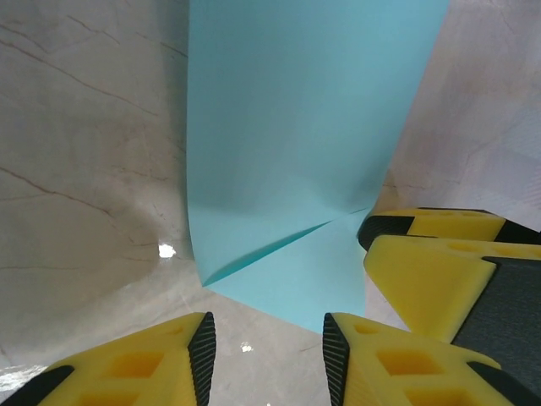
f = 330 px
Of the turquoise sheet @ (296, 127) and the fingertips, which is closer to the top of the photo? the turquoise sheet @ (296, 127)
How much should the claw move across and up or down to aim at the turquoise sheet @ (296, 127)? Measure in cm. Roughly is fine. 1 cm right, 5 cm up
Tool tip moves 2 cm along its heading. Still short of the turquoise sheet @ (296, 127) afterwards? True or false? true
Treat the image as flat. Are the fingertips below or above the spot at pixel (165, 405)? above
